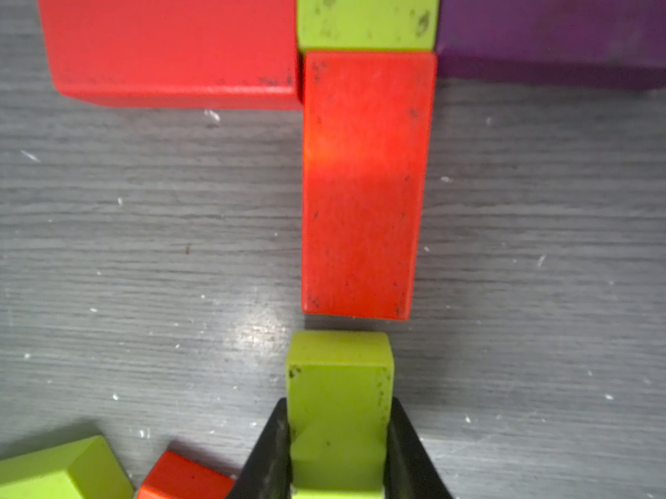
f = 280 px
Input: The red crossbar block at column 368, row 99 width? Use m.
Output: Looks like 0.028 meters.
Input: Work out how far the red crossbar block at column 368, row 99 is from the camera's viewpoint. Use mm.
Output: Somewhere near 60 millimeters.
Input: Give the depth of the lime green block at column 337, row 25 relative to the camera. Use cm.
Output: 5.8 centimeters from the camera.
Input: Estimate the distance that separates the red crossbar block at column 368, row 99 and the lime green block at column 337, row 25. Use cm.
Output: About 1.5 centimeters, straight-line.
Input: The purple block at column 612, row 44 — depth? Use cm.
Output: The camera is 5.6 centimeters from the purple block at column 612, row 44.
